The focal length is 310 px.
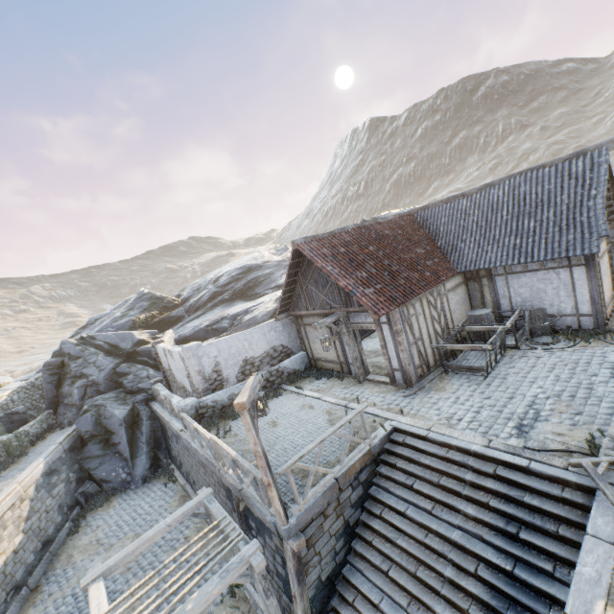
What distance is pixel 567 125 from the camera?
65000 millimetres

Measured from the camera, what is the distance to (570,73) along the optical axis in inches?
3068

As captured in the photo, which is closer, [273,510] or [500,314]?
[273,510]

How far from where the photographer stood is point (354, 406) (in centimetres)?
1048

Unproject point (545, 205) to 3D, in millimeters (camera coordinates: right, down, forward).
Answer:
(8445, -3585, 10875)

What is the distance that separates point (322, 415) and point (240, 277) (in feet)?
66.3

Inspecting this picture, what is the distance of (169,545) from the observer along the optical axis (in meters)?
11.4

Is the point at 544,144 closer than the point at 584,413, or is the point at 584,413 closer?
the point at 584,413

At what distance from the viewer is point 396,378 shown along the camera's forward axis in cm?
1100

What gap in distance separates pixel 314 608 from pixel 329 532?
1540mm

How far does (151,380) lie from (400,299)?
1478 cm

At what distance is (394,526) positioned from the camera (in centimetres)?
738

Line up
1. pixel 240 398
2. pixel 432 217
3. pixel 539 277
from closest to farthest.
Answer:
pixel 240 398 < pixel 539 277 < pixel 432 217

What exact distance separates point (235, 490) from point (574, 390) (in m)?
9.45

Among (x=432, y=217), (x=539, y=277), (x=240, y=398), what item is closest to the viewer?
(x=240, y=398)

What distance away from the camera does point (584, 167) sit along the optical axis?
10.4 m

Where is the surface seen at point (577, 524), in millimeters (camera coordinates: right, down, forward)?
(4756, 3827, 5406)

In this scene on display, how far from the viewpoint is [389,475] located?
813 cm

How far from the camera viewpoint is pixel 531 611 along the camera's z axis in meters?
5.19

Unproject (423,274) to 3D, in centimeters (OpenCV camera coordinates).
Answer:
(448, -123, 1180)

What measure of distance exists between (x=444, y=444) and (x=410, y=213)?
38.6 feet

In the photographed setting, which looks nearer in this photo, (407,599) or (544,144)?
(407,599)

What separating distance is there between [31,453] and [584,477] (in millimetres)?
21623
